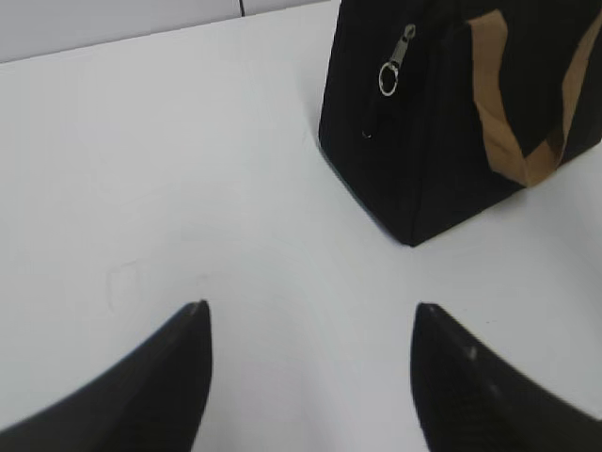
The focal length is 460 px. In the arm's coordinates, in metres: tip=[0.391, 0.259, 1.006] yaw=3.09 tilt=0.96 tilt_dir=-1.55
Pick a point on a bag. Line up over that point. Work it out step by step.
Bag: at (442, 123)
Spot straight below the gripper: below the image
Error right in the image ≈ 0.073 m
Error up in the image ≈ 0.167 m
Image right, in the arm's axes = (cos(yaw), sin(yaw)) = (cos(3.09), sin(3.09)) = (-0.999, 0.052)
Image up, in the arm's axes = (-sin(yaw), cos(yaw)) = (-0.052, -0.999)
Move = error right * image right + error up * image up = 0.073 * (-0.999, 0.052) + 0.167 * (-0.052, -0.999) = (-0.082, -0.163) m
New position = tip + move = (0.391, 0.259) + (-0.082, -0.163) = (0.309, 0.096) m
Length of the move = sqrt((-0.082)^2 + (-0.163)^2) = 0.182 m
Lined up before moving (within 0.02 m)? 0.182 >= 0.02, so no
